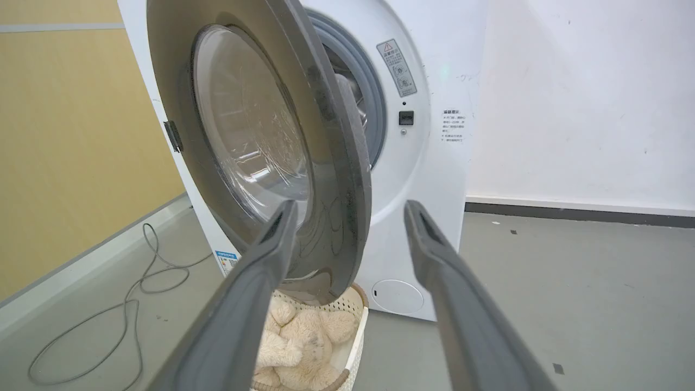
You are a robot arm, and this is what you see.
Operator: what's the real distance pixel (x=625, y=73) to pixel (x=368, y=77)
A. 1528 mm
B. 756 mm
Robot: B
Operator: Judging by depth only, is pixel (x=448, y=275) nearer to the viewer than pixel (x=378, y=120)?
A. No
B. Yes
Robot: B
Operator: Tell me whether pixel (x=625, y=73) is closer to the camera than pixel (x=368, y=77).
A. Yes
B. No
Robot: B
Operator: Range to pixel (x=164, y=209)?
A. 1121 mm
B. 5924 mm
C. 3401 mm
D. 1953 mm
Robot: A
